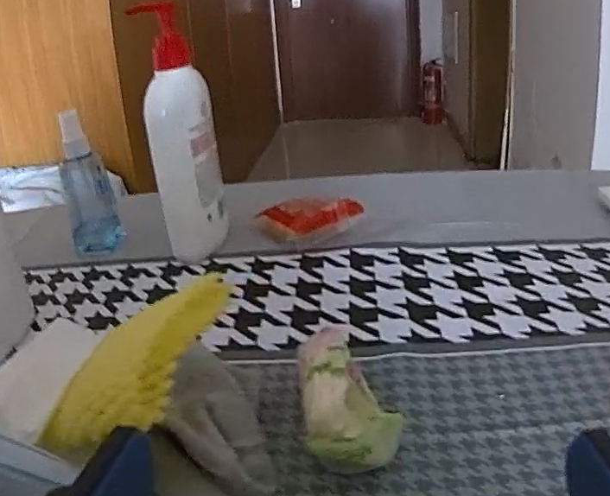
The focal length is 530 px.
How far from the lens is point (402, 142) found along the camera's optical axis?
3.267 m

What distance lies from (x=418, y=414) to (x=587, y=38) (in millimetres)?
1314

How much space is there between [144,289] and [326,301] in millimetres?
140

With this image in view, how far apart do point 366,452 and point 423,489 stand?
0.035 m

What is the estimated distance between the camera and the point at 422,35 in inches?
139.33

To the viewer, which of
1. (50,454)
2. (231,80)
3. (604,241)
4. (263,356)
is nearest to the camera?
(50,454)

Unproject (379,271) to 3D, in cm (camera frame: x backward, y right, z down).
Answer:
(-36.9, 5.2, 1.7)

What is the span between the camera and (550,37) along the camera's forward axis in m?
1.440

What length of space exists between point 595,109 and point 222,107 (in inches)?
67.04

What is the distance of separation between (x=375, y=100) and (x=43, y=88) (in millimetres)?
2783

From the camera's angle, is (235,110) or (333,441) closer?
(333,441)

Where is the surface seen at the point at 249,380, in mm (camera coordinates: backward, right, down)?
(-279, -31, 71)

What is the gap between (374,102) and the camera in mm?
3799

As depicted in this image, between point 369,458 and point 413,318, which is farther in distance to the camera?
point 413,318

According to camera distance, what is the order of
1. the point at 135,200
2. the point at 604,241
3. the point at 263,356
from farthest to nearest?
the point at 135,200
the point at 604,241
the point at 263,356

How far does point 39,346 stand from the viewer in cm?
24.2

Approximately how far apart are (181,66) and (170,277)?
0.514 feet

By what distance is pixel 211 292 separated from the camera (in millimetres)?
191

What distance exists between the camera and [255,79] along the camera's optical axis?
3096 millimetres

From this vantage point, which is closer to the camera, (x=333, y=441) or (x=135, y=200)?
(x=333, y=441)

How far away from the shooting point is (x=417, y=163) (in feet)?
9.320

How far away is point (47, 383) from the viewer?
0.697 ft

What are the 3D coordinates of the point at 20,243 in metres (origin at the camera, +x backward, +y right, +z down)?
(-0.497, -0.298, -0.009)
